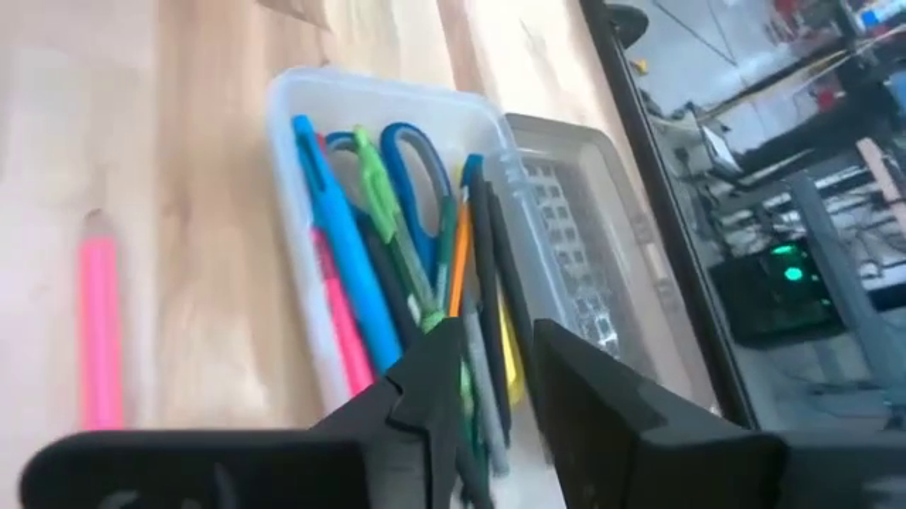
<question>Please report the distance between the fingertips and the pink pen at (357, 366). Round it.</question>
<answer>4 inches</answer>
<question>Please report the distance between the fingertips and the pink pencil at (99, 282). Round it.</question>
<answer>5 inches</answer>
